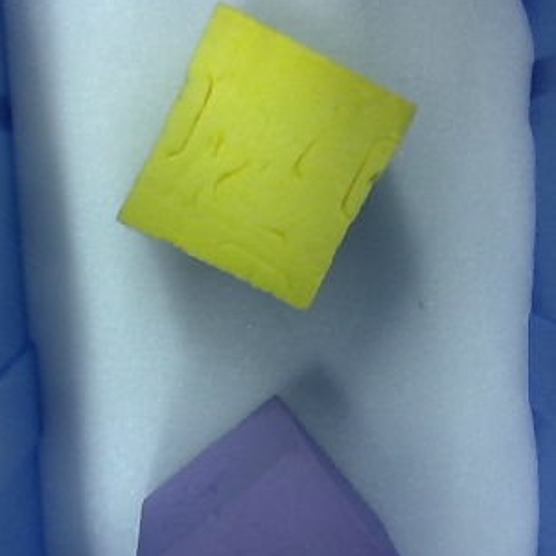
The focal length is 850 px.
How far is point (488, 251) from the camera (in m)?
0.286
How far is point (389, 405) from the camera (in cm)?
29.3
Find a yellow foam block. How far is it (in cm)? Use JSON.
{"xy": [271, 153], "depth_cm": 22.3}
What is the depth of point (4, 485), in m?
0.252
